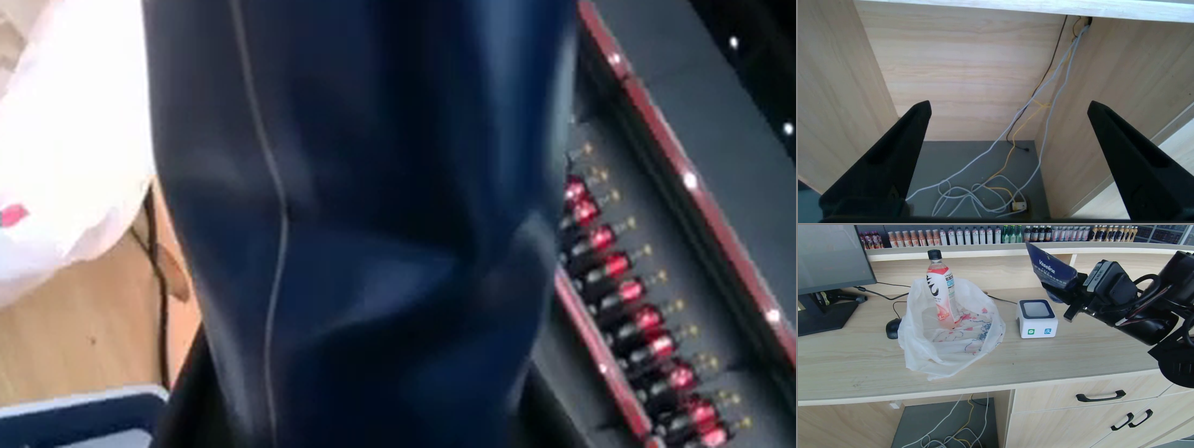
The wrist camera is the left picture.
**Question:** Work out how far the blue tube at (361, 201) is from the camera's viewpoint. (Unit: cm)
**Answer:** Its depth is about 5 cm.

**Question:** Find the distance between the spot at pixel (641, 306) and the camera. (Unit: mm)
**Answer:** 2371 mm, roughly.

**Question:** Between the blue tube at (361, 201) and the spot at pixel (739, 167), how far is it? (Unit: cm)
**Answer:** Close to 285 cm.

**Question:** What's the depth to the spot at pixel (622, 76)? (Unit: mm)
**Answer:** Looks like 2535 mm.

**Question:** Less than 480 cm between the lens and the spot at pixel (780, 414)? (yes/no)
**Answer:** yes

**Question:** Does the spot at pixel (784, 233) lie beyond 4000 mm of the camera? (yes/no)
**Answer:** no

